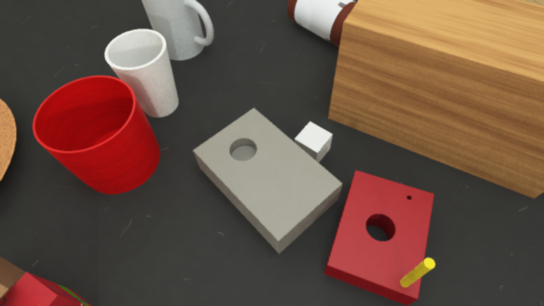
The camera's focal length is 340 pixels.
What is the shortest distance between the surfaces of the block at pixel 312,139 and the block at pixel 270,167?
0.7 cm.
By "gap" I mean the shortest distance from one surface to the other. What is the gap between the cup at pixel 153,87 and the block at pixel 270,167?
9.1 cm.
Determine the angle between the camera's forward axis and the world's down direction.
33 degrees.
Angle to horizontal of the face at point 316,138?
0 degrees.
